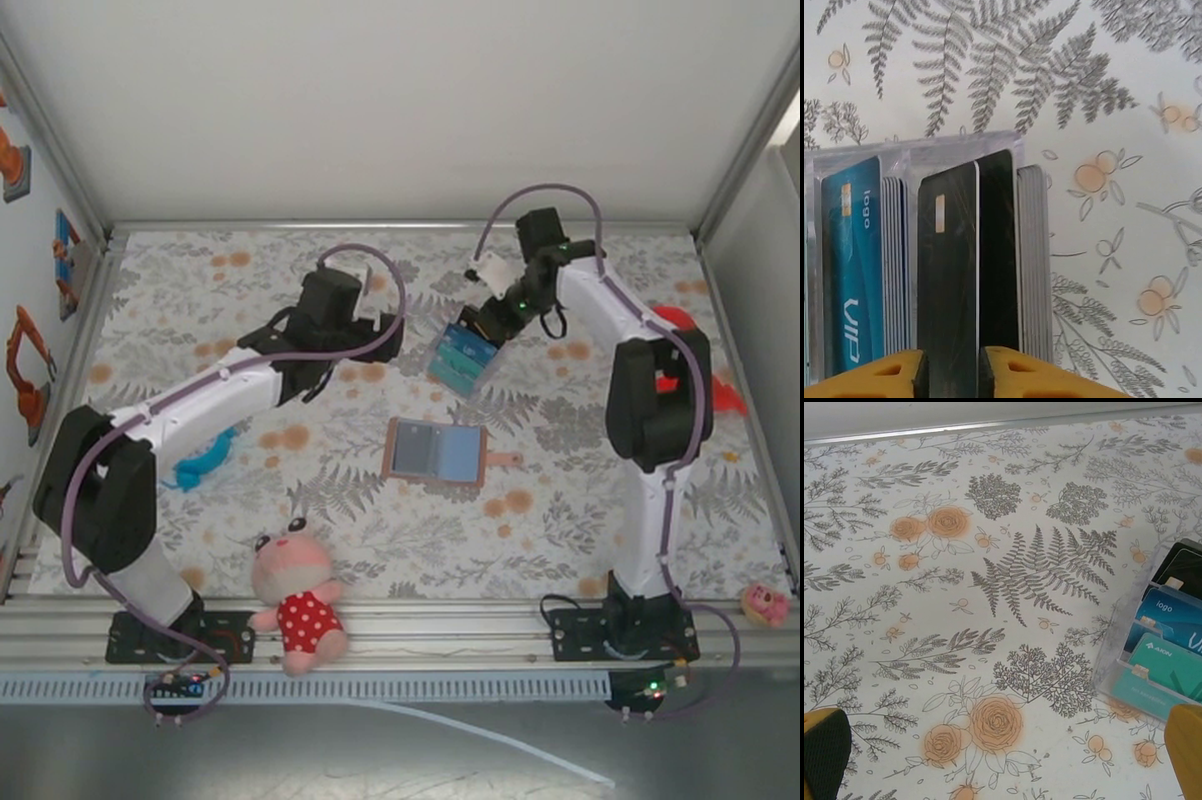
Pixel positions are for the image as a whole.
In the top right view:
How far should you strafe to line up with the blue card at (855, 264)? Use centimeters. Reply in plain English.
3.2cm left, more or less.
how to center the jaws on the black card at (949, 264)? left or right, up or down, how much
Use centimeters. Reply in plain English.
Move the gripper 0.1cm left and 1.7cm up.
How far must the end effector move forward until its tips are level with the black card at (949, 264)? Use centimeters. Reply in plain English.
The black card at (949, 264) is 1.8cm ahead.
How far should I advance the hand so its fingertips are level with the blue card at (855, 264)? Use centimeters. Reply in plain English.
4.0cm from the fingertips.
